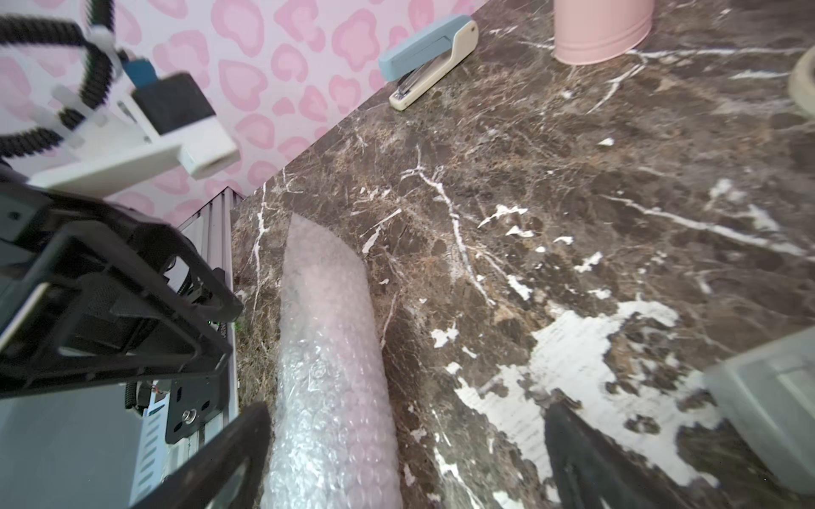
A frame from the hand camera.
Which way to the bubble wrap at pixel (335, 462) from the tool tip, left or right?
left
How much further along its pointing direction must the tool tip go to reach the level of the bubble wrap at pixel (335, 462) in cm? Just the number.
2.7
